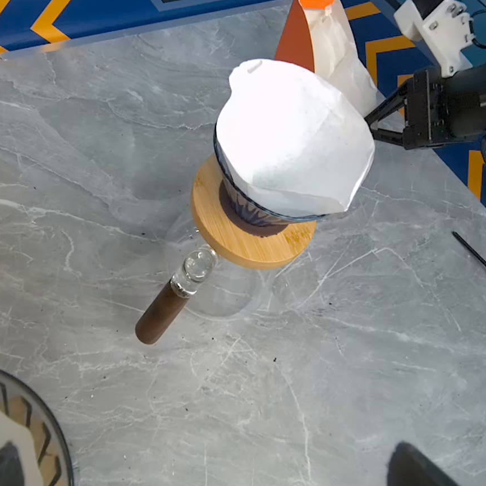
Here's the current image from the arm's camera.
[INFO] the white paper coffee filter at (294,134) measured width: 10 cm
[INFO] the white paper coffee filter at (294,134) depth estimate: 24 cm
